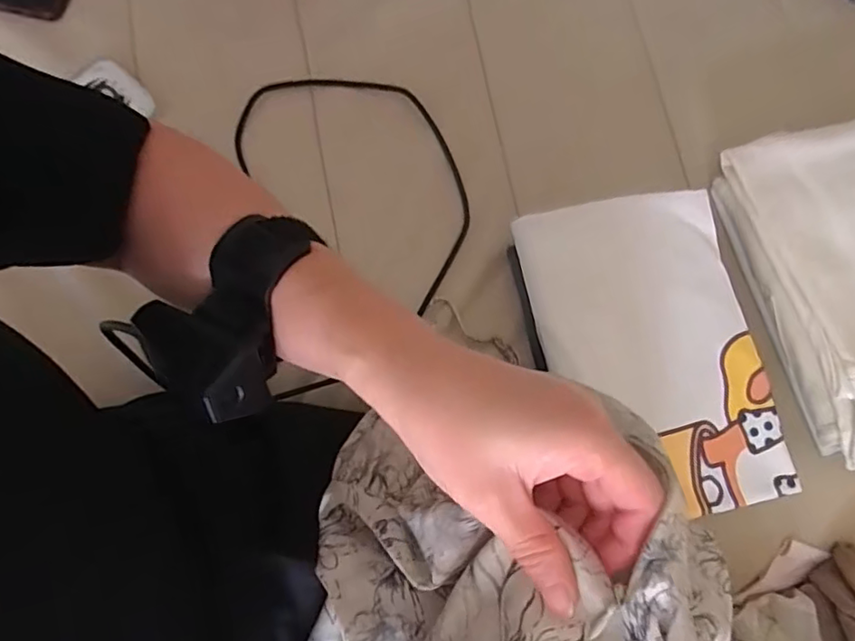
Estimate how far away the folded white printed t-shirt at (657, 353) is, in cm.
44.1
